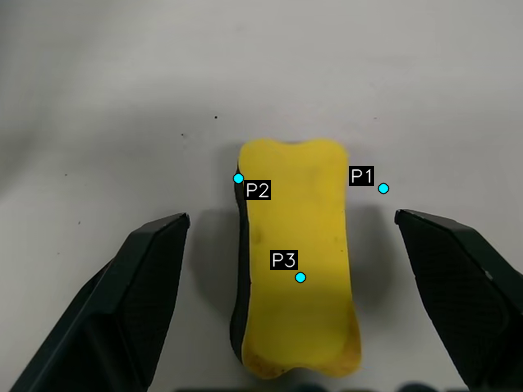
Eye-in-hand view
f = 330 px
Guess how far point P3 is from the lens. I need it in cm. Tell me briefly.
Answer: 9.4cm.
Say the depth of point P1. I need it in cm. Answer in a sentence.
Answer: The depth is 12.6cm.
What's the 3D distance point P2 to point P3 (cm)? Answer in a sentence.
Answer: The distance is about 3.9cm.
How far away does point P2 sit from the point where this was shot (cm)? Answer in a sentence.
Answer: It's about 11.1cm away.
